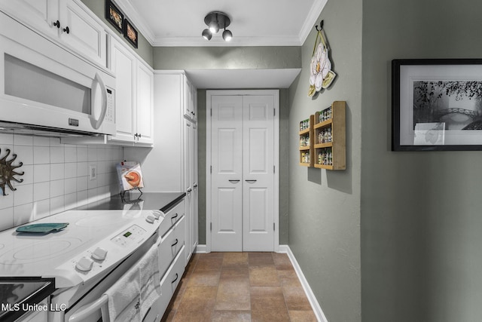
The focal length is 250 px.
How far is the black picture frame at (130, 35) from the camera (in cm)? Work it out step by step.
Edges: (125, 18), (137, 48)
Real size ≈ 28.1 cm
Size in the image = √((137 − 125)² + (48 − 18)²) = 32 px
Depth = focal length × real size ÷ size in the image = 250 × 28.1 ÷ 32 = 219.5 cm
